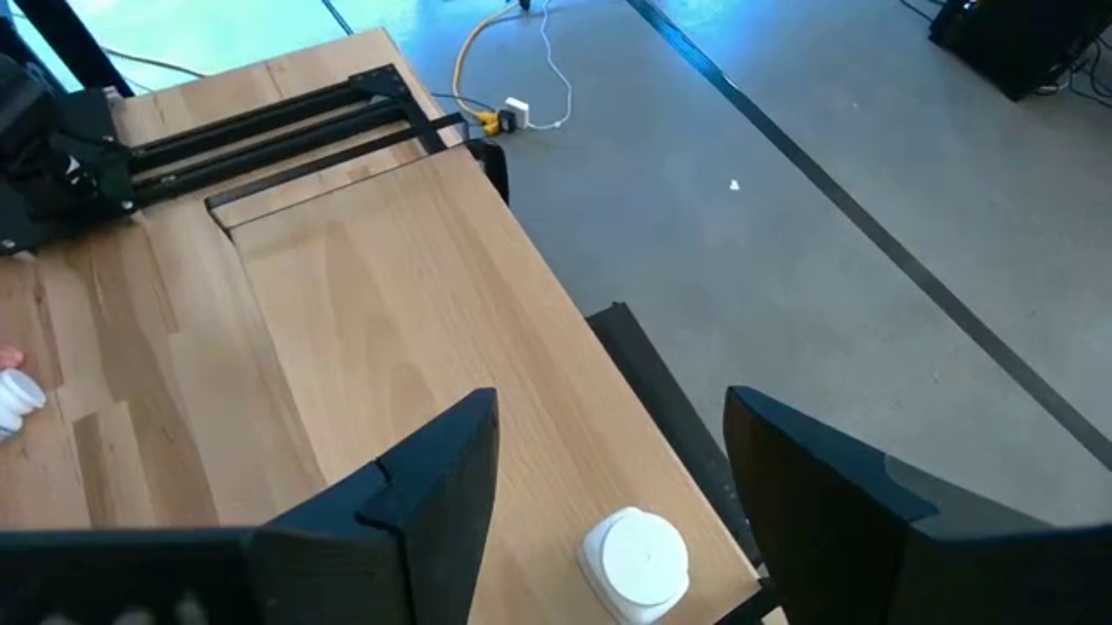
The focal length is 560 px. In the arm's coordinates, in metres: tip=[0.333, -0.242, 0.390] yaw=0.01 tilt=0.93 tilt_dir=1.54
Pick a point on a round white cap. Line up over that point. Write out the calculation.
Round white cap: pixel (643, 544)
Where the gripper would land: (562, 579)
Gap right in the image: about 0.033 m
Gap up in the image: about 0.004 m
Image right, in the arm's axes = (cos(yaw), sin(yaw)) = (cos(0.01), sin(0.01)) = (1.000, 0.010)
Image up, in the arm's axes = (-sin(yaw), cos(yaw)) = (-0.010, 1.000)
Move = gap right * image right + gap up * image up = 0.033 * (1.000, 0.010) + 0.004 * (-0.010, 1.000) = (0.033, 0.004) m
Target = tip + move = (0.333, -0.242) + (0.033, 0.004) = (0.366, -0.238) m
Distance to move = sqrt(0.033^2 + 0.004^2) = 0.033 m
Lined up before the move (within 0.02 m)? 0.033 >= 0.02, so no
